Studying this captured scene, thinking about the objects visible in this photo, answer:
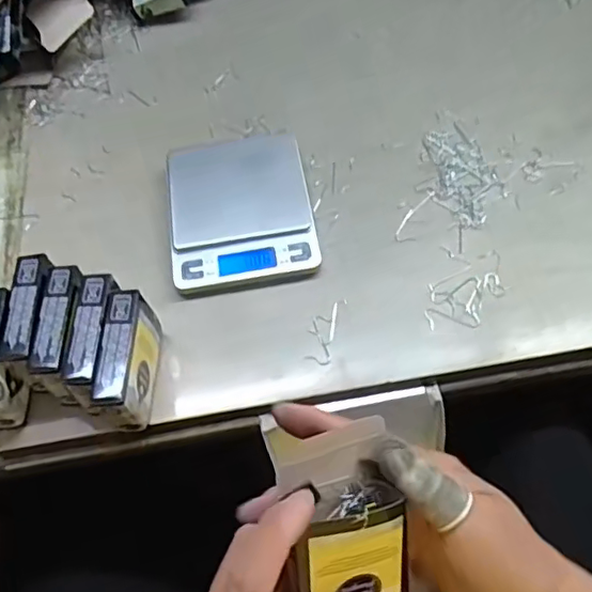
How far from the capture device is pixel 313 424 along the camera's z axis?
0.912 feet

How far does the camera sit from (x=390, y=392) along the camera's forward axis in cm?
39.7

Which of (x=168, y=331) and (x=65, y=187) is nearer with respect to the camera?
(x=168, y=331)

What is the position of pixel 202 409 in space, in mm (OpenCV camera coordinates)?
(-60, 73, 392)

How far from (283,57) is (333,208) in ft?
0.581

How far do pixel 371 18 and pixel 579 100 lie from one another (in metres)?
0.199

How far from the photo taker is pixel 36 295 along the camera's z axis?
375 millimetres

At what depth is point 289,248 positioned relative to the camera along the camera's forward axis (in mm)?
432

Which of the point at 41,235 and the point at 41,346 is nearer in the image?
the point at 41,346

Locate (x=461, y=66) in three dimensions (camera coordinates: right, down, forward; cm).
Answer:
(14.3, -19.9, 52.7)

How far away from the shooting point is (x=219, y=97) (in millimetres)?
529

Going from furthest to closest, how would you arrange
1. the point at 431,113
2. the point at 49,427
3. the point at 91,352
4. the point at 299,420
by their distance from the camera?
the point at 431,113, the point at 49,427, the point at 91,352, the point at 299,420

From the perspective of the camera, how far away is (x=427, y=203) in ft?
1.493

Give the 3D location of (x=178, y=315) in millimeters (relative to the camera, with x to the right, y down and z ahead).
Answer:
(-82, 14, 424)

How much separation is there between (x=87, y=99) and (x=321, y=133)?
0.213 metres

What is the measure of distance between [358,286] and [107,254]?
188mm

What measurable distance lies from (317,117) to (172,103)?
0.128m

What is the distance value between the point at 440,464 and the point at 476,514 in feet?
0.083

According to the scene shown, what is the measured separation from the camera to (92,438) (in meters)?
0.397

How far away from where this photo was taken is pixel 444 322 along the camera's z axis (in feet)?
1.340

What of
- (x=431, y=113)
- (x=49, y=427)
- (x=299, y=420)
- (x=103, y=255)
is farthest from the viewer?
(x=431, y=113)

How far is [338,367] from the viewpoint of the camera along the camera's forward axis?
1.308ft

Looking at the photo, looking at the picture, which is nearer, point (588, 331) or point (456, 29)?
point (588, 331)
